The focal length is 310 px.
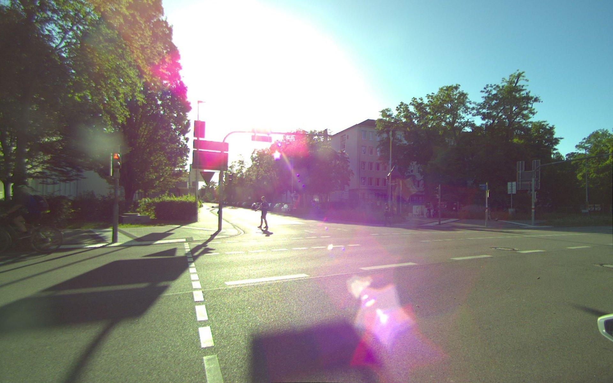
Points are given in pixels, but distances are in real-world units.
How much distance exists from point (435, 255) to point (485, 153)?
35907mm

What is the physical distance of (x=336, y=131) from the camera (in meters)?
75.4

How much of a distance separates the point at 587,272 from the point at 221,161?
1564cm

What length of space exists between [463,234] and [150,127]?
26722mm

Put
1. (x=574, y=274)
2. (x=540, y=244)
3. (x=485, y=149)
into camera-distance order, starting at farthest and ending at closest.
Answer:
(x=485, y=149), (x=540, y=244), (x=574, y=274)

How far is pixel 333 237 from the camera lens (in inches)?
478

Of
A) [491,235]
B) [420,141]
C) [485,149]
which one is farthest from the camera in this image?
[420,141]

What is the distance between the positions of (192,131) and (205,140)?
2.57 ft

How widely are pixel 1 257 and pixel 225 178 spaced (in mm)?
10546

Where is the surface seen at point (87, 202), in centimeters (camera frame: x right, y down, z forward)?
(-1327, 49, 1885)

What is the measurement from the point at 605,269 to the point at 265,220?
16.0 metres

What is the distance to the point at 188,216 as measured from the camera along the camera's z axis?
74.6 feet

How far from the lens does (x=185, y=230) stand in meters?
14.2

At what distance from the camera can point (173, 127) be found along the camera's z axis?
26.2 m

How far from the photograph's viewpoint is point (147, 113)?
2341cm

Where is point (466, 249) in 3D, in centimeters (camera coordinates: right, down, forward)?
(463, 157, 925)

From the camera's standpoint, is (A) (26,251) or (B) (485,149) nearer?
(A) (26,251)

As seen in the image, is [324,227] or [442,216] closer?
[324,227]

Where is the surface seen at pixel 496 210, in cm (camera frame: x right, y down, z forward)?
(2098, 180, 3504)

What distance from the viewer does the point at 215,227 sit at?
662 inches

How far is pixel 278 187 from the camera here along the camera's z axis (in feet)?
256

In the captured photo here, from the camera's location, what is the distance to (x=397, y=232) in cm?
1494

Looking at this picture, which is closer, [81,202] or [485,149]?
[81,202]
